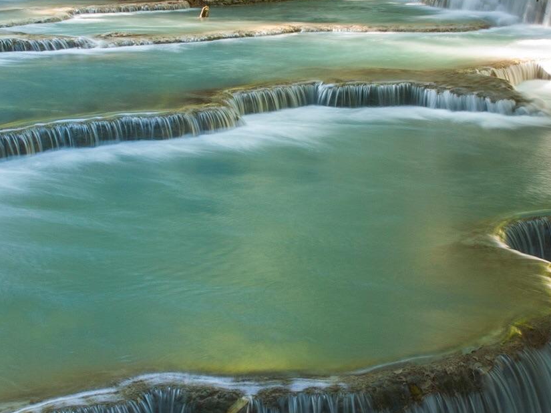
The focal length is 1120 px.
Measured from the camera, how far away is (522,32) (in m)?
14.9

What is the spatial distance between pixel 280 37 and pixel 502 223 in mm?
7473

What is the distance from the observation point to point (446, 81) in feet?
34.6

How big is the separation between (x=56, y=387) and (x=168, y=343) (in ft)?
2.12

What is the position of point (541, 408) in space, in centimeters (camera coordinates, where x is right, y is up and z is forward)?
(121, -92, 516)

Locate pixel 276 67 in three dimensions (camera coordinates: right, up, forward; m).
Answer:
(0.01, 1.48, 11.84)

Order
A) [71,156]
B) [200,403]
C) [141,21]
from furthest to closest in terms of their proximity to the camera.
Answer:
[141,21] > [71,156] > [200,403]

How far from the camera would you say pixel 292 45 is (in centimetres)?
1329

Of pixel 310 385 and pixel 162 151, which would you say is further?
pixel 162 151

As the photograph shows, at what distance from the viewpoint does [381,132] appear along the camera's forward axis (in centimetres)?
944

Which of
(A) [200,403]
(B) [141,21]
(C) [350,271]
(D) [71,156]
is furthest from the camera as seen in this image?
(B) [141,21]

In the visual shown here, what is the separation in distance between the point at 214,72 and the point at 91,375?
6889 millimetres

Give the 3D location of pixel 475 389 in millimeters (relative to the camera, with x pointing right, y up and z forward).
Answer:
(869, -792, 4906)

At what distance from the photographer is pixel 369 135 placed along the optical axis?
9335 millimetres

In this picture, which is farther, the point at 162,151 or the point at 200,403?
the point at 162,151

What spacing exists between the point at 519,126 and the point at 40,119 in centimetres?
401

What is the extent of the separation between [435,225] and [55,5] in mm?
11285

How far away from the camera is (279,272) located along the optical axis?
6256 millimetres

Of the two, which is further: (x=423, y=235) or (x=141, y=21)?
(x=141, y=21)

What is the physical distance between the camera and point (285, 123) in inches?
383

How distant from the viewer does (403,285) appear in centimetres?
595

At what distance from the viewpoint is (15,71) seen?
37.6 ft

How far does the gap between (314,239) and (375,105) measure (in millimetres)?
3808
